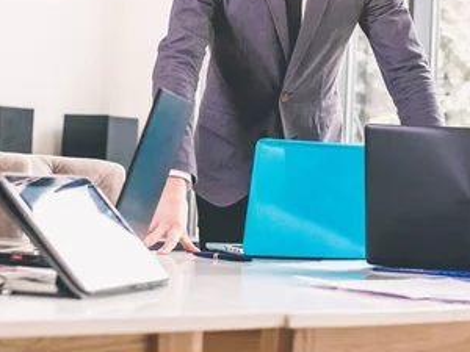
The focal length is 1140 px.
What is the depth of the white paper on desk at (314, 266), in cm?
172.8
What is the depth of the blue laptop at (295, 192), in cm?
179.7
